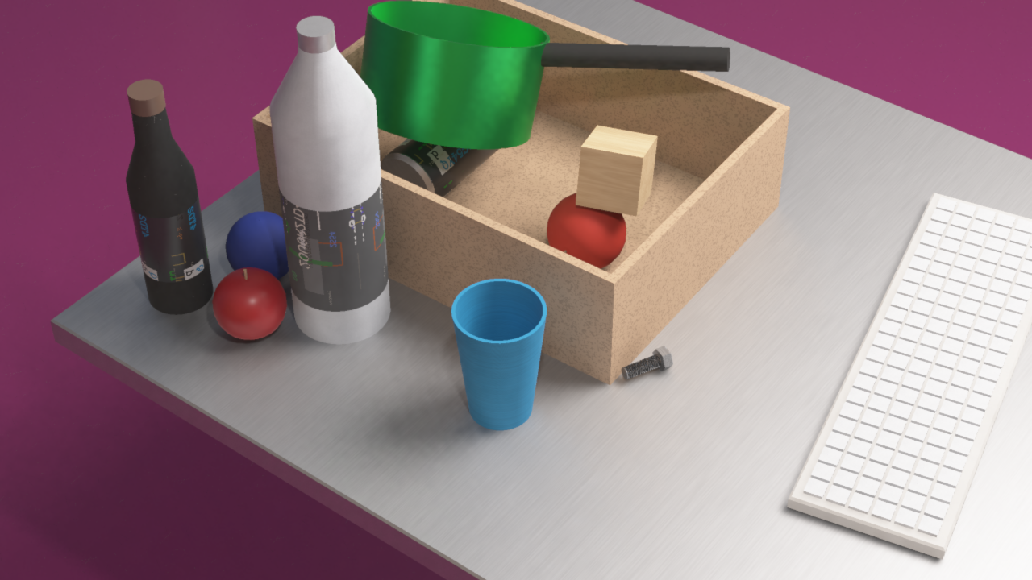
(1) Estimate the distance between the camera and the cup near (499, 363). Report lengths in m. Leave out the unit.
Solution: 1.47
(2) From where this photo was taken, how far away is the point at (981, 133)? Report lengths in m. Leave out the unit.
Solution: 2.85
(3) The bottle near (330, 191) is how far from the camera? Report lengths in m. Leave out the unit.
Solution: 1.50
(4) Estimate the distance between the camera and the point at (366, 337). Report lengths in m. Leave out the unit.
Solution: 1.62
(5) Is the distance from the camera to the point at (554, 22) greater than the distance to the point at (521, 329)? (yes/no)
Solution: yes
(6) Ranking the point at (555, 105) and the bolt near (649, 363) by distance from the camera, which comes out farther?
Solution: point at (555, 105)
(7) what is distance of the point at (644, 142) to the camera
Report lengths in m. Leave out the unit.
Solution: 1.62
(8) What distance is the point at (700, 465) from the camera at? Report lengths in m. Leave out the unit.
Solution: 1.51
